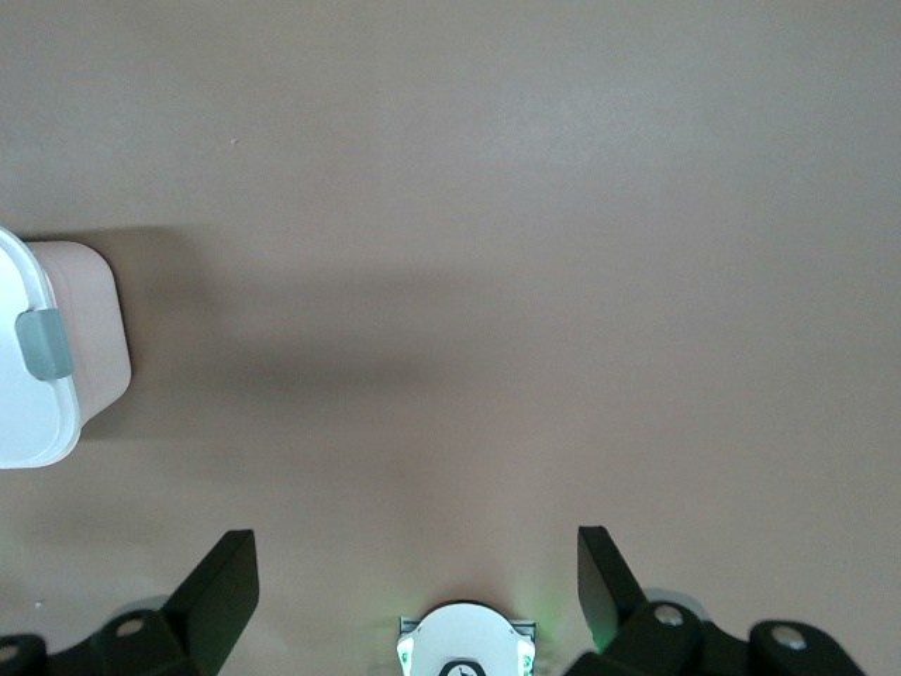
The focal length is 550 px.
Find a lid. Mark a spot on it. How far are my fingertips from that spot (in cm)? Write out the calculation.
Where the fingertips would meet: pixel (417, 538), depth ≈ 16.4 cm
Lid: pixel (38, 402), depth ≈ 50.8 cm
Ahead = object depth − fingertip depth = 50.8 − 16.4 = 34.4 cm
Right of the fingertips ≈ -38.0 cm
Down from the fingertips ≈ -0.1 cm
Straight-line distance = √(ahead² + right² + down²) = √(34.4² + (-38.0)² + (-0.1)²) = 51.3 cm
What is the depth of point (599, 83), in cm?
55.4
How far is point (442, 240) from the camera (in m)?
0.604
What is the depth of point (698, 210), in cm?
58.2
